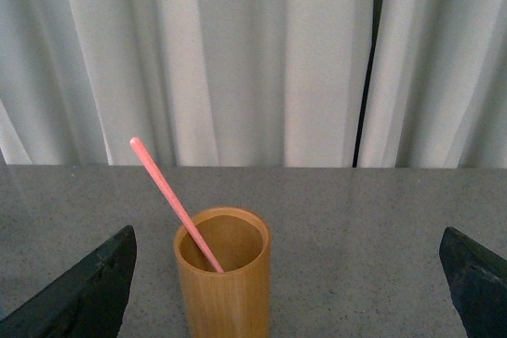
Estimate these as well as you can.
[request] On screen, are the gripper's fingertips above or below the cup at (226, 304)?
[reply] The gripper's fingertips appear above the cup at (226, 304) in the photo.
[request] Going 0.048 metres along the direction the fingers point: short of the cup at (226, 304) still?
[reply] yes
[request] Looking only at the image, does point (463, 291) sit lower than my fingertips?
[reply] Yes.
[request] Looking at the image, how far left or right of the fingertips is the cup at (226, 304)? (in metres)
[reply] From here, 0.028 metres left.
